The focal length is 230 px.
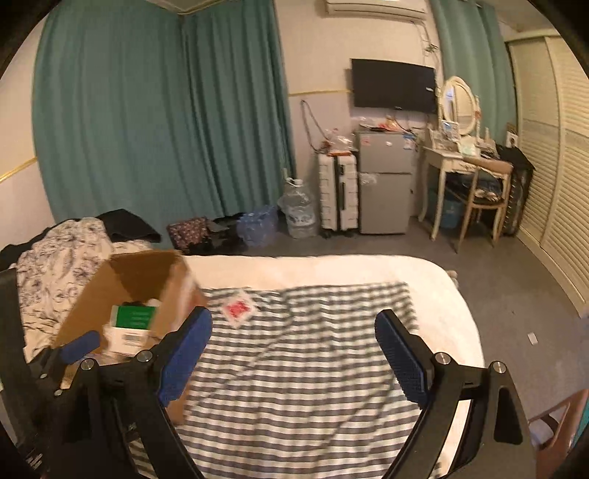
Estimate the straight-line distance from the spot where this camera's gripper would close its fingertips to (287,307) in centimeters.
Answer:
28.8

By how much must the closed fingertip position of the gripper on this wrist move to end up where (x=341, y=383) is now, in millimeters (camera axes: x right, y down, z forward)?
(66, 157, 150)

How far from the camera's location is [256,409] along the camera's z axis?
0.257 m

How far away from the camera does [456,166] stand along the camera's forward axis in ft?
3.992

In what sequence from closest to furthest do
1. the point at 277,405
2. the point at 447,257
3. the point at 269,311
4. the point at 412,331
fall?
the point at 277,405 → the point at 412,331 → the point at 269,311 → the point at 447,257

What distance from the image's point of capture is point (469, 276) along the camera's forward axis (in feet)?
3.836

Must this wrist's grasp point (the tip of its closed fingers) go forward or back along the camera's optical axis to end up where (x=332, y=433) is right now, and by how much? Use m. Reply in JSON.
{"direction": "forward", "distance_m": 0.089}

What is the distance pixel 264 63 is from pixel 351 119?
2.989 feet

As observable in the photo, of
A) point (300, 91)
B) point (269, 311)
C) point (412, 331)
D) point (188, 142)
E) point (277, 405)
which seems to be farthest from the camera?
point (188, 142)

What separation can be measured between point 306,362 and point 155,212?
163.5 cm

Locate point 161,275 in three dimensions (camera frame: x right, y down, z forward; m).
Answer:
(-0.264, 0.056, 0.393)

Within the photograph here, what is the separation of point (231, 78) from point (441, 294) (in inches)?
86.17

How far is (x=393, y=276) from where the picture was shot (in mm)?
437

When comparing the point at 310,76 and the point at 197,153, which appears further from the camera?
the point at 197,153

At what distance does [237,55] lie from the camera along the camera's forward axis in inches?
56.51

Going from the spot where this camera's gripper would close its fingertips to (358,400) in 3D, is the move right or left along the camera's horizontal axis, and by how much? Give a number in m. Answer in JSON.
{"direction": "right", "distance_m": 0.086}

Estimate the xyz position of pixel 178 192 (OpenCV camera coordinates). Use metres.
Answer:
(-0.994, -0.473, 1.735)

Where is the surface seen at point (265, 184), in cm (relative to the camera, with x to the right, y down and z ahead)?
(-27.6, -59.4, 208.4)

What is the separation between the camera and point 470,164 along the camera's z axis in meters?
1.138

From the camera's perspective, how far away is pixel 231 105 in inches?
67.47

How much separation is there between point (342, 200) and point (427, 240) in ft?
2.480

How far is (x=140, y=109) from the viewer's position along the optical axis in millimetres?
1112

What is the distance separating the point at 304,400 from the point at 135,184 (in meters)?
1.592

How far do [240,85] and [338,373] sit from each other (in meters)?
2.159

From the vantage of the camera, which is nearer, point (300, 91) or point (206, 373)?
point (206, 373)

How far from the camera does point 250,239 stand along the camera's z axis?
1.762m

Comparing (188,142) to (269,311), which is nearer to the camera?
(269,311)
